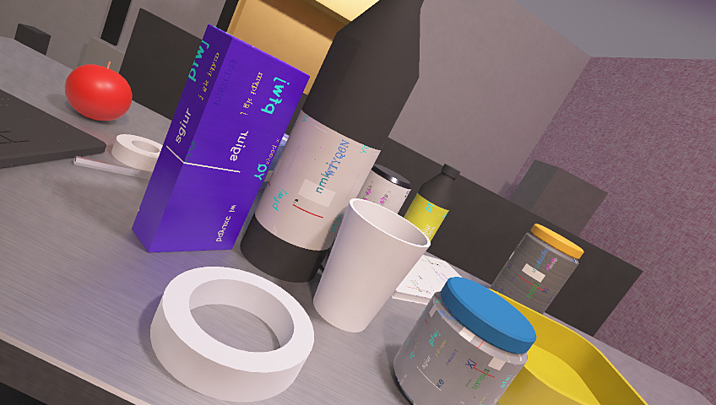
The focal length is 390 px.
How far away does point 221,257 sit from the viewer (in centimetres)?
37.2

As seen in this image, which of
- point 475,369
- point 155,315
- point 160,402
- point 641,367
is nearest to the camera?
point 160,402

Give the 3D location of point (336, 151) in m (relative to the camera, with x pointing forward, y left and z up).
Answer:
(0.352, 0.019, 0.046)

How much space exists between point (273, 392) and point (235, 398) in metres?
0.03

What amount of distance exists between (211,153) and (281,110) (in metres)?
0.07

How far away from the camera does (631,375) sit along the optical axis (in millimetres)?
637

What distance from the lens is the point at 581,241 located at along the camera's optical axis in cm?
101.0

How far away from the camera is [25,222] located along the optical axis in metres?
0.29

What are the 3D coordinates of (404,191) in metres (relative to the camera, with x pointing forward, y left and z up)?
(0.418, -0.050, 0.012)

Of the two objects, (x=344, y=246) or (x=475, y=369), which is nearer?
(x=475, y=369)

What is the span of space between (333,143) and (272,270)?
139 mm

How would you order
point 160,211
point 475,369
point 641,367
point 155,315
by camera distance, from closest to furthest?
point 155,315, point 475,369, point 160,211, point 641,367

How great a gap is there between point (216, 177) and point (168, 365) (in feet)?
0.51

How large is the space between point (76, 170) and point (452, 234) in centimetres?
84.3

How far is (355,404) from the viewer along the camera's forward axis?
0.28 meters

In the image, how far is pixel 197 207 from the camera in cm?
33.6

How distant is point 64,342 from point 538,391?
1.195ft

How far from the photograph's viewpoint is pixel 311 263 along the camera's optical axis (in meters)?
0.40

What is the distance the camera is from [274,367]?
9.51 inches

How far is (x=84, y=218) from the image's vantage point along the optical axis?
32.7cm

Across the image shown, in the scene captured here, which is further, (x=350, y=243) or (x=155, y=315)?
(x=350, y=243)

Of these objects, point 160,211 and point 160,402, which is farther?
point 160,211

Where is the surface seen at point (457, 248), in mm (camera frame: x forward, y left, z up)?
(1040, -264, -122)
